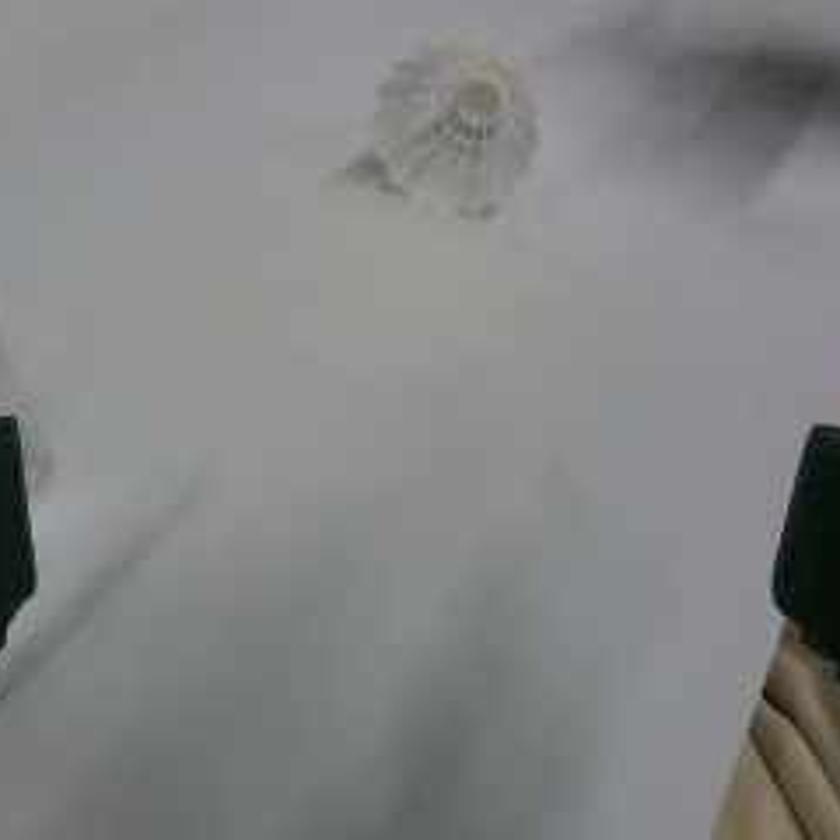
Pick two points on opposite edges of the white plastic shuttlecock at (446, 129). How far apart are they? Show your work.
Real span: about 6.0 cm
Opposite edges: (376, 129), (533, 129)
Apparent span = 533 - 376 = 157 px
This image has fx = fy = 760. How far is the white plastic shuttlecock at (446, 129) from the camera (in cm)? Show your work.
Depth = focal length * real span / apparent span = 760 * 6.0 / 157 = 29.0 cm
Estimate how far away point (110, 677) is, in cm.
19.1
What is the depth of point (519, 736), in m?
0.186
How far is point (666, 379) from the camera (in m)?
0.259
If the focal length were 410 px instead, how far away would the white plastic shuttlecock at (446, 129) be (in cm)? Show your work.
Depth = focal length * real span / apparent span = 410 * 6.0 / 157 = 15.7 cm
